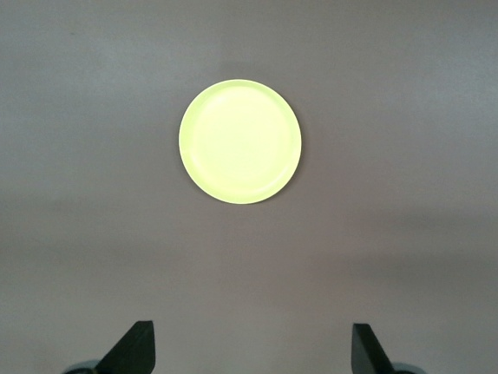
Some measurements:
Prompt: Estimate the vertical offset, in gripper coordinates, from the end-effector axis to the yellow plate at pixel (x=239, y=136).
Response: 12.9 centimetres up.

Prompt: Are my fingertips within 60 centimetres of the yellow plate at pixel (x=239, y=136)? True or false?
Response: True.

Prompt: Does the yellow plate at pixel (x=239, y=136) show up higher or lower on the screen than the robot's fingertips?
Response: Higher.

